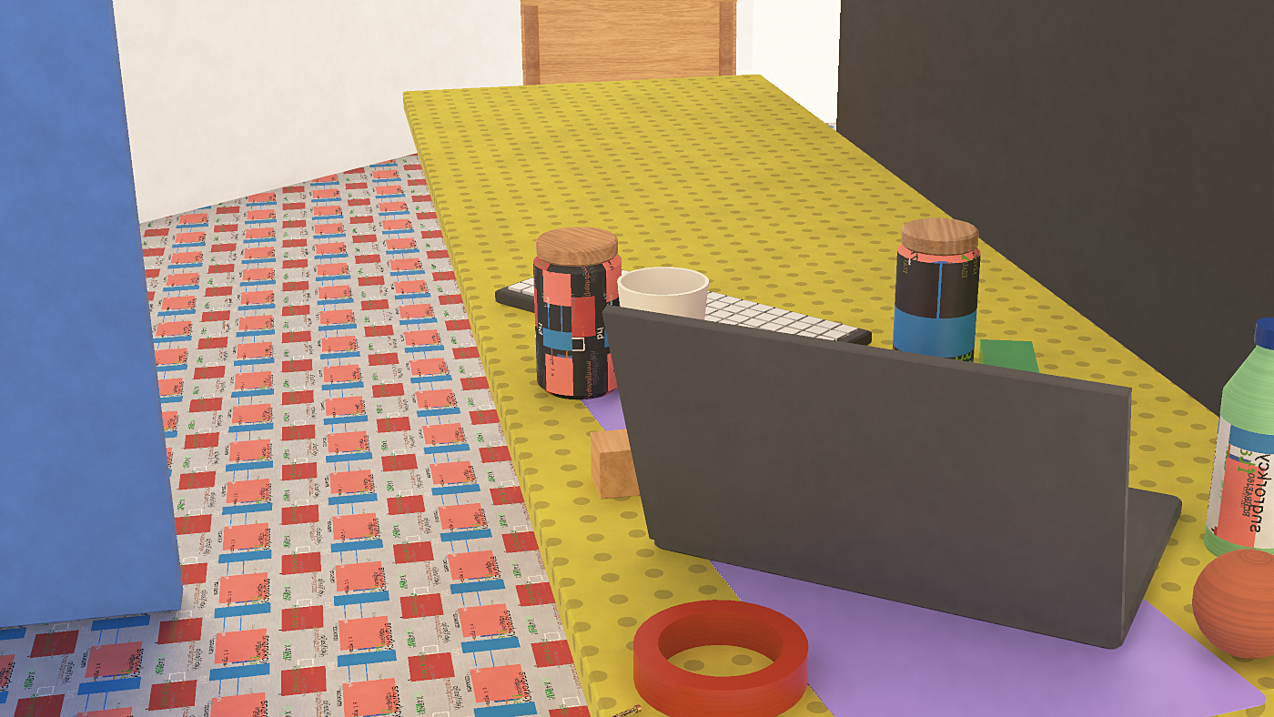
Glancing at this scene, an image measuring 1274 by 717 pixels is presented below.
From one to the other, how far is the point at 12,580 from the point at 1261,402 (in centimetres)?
208.2

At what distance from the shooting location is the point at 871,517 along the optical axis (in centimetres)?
106.5

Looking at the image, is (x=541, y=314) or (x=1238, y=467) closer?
(x=1238, y=467)

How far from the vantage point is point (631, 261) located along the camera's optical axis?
1800mm

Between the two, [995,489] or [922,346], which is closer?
[995,489]

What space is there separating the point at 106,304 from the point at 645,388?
1631mm

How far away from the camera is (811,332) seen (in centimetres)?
154.0

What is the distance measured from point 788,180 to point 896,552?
108.9 centimetres

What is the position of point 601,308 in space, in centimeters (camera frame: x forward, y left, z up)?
(140.7, 2.9, 4.2)

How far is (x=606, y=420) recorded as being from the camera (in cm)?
139.3

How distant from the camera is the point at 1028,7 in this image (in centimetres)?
201.9

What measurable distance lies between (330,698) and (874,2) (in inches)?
52.25

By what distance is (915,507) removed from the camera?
3.418ft

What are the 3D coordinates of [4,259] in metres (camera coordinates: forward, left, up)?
(2.448, 0.925, 0.144)

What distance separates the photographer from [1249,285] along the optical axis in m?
1.583

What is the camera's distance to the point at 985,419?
972 mm

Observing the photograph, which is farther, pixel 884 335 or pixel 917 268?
pixel 884 335
